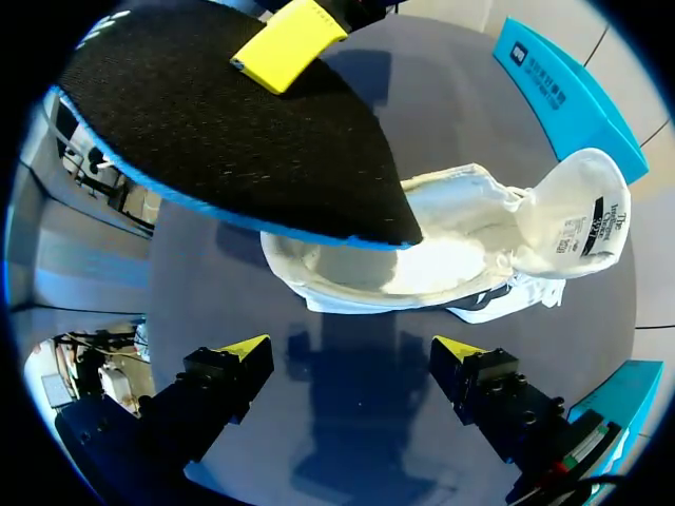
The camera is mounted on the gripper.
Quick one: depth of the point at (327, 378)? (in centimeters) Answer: 19.0 centimeters
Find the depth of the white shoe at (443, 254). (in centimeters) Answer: 19.2 centimeters
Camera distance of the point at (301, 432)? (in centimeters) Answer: 17.8 centimeters
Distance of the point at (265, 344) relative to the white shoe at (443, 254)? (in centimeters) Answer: 16.4 centimeters
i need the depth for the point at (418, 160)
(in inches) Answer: 8.9 inches
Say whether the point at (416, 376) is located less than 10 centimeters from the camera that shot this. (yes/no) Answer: no
